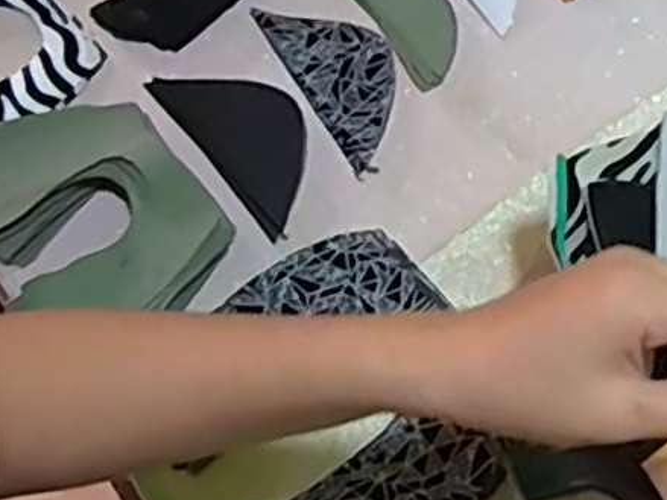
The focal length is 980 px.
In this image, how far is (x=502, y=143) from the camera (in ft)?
2.233

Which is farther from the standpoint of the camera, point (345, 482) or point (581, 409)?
point (345, 482)

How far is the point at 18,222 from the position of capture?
0.638 m

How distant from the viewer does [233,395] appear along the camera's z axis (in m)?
0.361

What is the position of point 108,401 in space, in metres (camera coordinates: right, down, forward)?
(-0.081, 0.055, 0.371)

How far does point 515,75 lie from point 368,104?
0.362 feet

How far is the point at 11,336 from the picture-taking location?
1.272 ft

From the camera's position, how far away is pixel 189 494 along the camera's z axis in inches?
23.81

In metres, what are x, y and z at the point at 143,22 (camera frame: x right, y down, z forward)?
(-0.135, -0.163, 0.702)

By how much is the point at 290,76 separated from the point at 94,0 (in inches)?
6.28

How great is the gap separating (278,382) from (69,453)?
0.291ft

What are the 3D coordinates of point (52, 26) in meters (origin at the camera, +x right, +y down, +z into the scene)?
(-0.201, -0.161, 0.711)

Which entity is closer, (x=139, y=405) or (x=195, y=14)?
(x=139, y=405)

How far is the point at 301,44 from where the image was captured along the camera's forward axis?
70.2 centimetres

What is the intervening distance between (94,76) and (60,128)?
0.211 feet

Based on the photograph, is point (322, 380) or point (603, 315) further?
point (322, 380)

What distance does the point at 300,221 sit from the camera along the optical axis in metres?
0.660

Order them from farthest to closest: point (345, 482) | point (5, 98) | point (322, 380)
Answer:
point (5, 98)
point (345, 482)
point (322, 380)

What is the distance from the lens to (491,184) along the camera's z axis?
67.1 cm

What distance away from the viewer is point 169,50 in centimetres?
70.8

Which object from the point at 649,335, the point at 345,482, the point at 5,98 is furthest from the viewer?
the point at 5,98

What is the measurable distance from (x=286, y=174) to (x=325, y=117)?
0.050 m

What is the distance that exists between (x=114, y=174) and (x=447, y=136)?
0.741 feet
